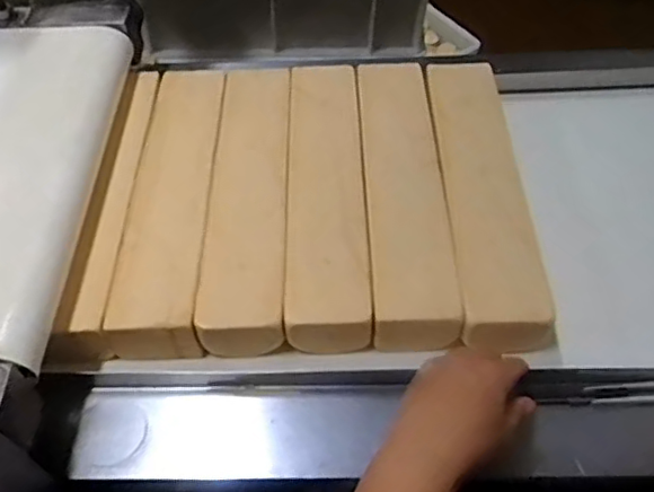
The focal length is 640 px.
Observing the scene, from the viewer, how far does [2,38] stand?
28.73 inches

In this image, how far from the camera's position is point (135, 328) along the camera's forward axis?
1.773ft

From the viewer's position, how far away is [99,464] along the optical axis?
51.9 centimetres

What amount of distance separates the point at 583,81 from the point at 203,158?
52.3 cm

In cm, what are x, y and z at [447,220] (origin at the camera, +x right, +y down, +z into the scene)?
(11.4, -2.4, 61.4)

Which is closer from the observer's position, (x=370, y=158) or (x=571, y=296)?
(x=370, y=158)

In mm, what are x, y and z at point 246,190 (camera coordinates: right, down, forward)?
(-81, -56, 648)

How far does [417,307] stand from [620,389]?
0.614 feet

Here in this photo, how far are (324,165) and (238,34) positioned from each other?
420mm

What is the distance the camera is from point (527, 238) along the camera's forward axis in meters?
0.614

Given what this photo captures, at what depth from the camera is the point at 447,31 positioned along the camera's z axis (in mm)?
2065

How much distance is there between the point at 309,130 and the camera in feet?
2.295

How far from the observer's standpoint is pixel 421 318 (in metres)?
0.550

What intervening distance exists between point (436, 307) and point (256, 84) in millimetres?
372

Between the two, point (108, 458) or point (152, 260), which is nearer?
point (108, 458)

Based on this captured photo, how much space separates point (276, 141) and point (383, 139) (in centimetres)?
11.6

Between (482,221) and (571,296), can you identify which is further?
(571,296)

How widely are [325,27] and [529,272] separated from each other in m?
0.565

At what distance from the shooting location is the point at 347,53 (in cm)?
101.8

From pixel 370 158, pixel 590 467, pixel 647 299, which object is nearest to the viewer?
pixel 590 467

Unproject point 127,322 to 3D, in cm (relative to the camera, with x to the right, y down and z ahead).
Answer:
(-16.8, 6.4, 54.5)

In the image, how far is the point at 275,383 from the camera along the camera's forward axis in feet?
1.821

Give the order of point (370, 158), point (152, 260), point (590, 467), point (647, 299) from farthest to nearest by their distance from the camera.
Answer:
1. point (647, 299)
2. point (370, 158)
3. point (152, 260)
4. point (590, 467)
